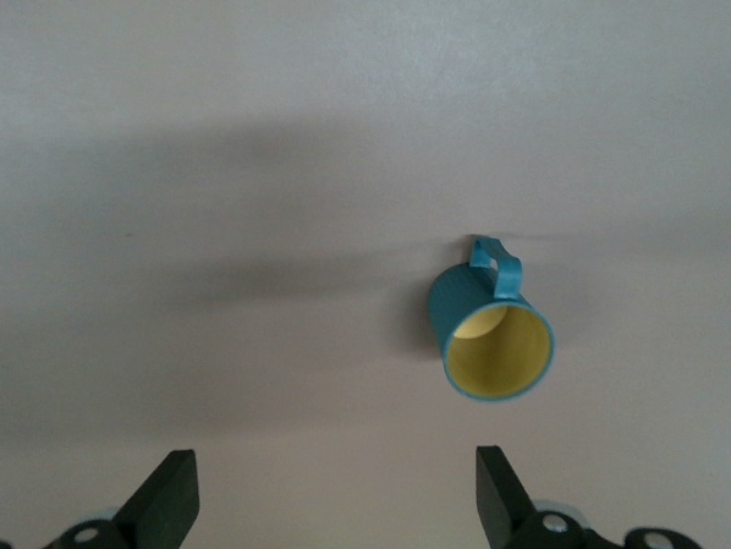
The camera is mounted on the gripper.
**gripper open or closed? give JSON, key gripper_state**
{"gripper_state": "open"}

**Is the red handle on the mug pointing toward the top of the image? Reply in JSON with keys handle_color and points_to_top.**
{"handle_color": "blue", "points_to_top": true}

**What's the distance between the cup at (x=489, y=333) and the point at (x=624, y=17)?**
271 mm

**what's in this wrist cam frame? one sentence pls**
A blue mug with a yellow inside lies on its side on a plain pale surface, with two dark gripper fingers at the bottom edge.

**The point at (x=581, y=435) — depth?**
490 mm

